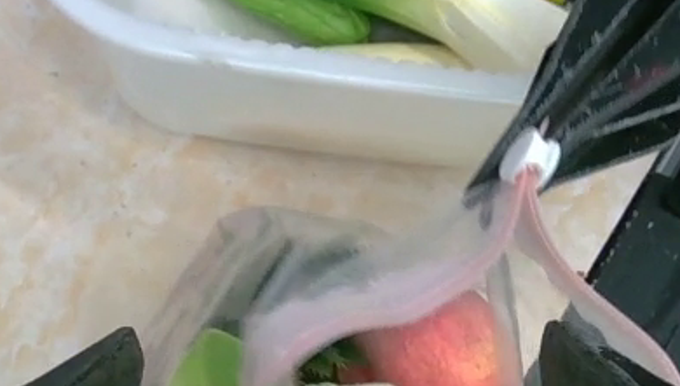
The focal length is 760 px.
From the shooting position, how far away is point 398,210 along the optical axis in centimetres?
49.5

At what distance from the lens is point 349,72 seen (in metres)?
0.354

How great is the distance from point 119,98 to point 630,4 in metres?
0.372

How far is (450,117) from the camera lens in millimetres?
401

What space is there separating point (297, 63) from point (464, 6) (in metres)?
0.132

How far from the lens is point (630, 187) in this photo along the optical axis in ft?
1.714

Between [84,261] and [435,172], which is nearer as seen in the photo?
[84,261]

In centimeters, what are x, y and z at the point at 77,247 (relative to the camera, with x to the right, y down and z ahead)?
(-15.9, 3.3, 45.7)

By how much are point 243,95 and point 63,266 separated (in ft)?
0.514

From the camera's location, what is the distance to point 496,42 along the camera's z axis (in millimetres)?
427

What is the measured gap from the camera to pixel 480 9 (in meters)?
0.435

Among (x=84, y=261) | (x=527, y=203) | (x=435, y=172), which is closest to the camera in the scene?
(x=527, y=203)

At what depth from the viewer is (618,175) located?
526mm

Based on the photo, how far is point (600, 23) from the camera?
206 mm

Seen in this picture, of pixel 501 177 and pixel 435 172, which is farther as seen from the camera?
pixel 435 172

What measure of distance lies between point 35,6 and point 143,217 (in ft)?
0.567

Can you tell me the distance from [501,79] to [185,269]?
0.222 m

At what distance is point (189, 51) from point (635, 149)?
200mm

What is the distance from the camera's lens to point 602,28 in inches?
8.09

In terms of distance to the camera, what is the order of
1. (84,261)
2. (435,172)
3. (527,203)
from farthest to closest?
(435,172) > (84,261) > (527,203)

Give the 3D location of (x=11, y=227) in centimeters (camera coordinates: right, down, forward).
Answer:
(-20.0, 2.1, 45.7)

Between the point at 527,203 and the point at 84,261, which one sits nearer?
the point at 527,203

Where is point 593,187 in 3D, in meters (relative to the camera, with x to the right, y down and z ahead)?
(0.175, -0.003, 0.520)
